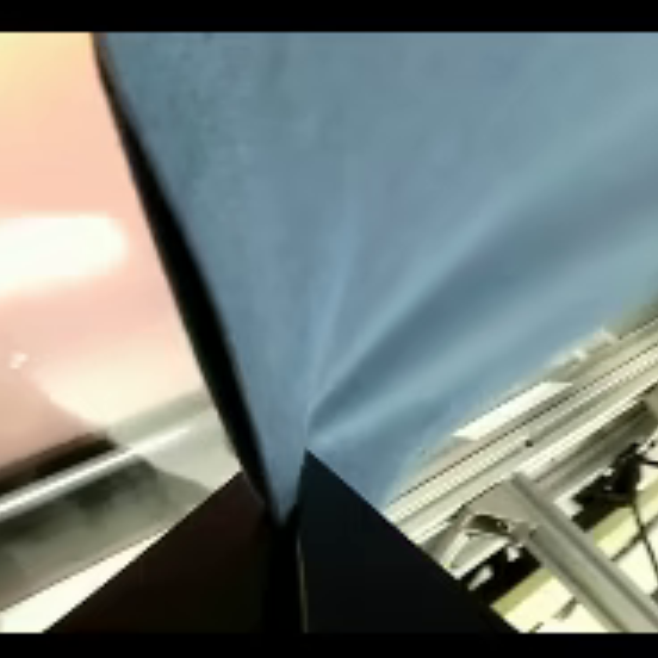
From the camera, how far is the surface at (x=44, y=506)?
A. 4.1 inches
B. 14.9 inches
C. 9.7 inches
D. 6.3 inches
C
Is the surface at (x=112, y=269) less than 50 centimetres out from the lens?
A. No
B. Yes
B
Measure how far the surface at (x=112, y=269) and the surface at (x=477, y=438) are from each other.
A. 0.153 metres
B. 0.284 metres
B
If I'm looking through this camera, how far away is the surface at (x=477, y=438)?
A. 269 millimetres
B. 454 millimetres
B
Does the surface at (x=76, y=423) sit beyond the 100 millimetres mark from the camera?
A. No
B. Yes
B
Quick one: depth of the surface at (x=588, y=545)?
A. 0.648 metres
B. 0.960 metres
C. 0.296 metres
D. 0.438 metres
D
